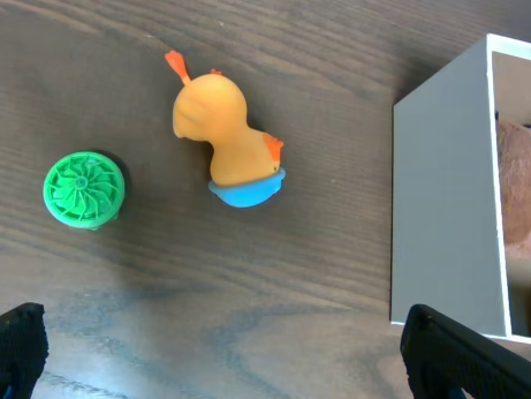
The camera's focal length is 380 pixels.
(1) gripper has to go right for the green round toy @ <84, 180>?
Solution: Nope
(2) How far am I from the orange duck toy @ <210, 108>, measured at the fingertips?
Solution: ~18.0 centimeters
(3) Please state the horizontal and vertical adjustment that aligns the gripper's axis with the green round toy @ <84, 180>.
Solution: 8.8 centimeters left; 2.9 centimeters down
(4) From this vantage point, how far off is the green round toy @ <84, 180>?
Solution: ~24.5 centimeters
